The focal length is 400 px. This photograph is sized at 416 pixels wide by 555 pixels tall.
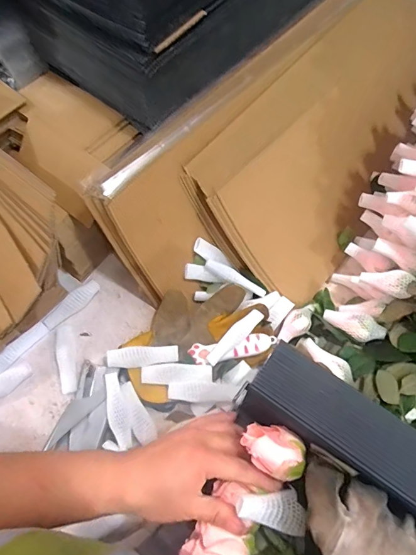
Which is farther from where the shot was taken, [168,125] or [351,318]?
[351,318]

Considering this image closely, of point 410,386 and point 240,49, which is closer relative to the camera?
point 410,386

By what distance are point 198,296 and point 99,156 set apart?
22.6 cm

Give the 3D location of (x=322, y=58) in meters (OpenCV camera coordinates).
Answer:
(0.167, -0.320, 0.578)

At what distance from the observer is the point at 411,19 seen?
2.165ft

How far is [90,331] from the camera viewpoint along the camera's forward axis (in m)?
0.566

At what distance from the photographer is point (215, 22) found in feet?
1.490

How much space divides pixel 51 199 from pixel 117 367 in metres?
0.221

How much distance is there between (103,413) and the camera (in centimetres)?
49.2

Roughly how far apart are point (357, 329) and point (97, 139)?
420mm

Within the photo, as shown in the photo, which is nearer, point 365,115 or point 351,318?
point 351,318

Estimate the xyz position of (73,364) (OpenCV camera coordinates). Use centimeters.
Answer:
(-18.3, 11.8, 53.9)

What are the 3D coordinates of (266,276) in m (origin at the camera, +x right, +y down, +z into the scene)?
(0.084, -0.001, 0.563)

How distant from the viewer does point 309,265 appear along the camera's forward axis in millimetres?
593

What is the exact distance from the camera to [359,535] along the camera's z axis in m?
0.279

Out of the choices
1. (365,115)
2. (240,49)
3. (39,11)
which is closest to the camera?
(39,11)

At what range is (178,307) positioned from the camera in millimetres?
545

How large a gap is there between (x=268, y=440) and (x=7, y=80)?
560 mm

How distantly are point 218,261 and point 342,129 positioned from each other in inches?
11.25

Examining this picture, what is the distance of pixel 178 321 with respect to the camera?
1.776ft

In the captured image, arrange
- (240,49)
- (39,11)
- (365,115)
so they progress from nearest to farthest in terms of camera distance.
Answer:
(39,11) → (240,49) → (365,115)

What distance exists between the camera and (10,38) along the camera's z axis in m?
0.516

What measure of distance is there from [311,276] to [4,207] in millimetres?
423
